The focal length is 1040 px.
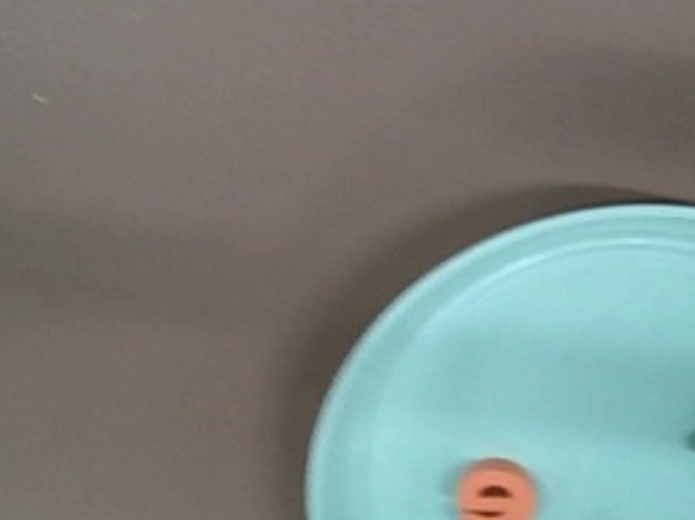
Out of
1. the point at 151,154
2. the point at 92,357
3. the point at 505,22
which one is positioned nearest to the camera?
the point at 505,22

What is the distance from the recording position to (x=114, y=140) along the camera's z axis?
1.053ft

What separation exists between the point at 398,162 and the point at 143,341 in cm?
10.3

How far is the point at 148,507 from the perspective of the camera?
0.365 meters

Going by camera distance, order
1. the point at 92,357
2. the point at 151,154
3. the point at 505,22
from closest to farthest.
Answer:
the point at 505,22 → the point at 151,154 → the point at 92,357

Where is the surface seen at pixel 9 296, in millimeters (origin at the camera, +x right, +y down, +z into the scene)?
(-108, 11, 344)

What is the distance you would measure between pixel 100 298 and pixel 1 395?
5.2cm

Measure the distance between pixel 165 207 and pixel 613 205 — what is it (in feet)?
0.451

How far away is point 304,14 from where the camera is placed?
301 millimetres

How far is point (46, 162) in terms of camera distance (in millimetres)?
326

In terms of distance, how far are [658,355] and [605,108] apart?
0.080 metres

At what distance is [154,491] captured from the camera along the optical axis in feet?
1.191

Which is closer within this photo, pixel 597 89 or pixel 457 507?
pixel 597 89

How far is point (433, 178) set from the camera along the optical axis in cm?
31.3

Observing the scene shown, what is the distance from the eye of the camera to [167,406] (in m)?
0.351

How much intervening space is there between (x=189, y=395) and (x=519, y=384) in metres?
0.108

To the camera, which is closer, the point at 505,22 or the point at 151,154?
the point at 505,22

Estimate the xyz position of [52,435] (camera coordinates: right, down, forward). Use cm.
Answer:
(-9.9, 5.9, 36.0)

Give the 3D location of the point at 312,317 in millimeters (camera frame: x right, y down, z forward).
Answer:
(-11, 18, 334)

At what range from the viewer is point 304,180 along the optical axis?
0.318 meters

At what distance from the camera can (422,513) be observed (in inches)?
13.67

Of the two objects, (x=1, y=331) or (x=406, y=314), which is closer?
(x=406, y=314)

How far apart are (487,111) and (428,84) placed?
0.063 ft
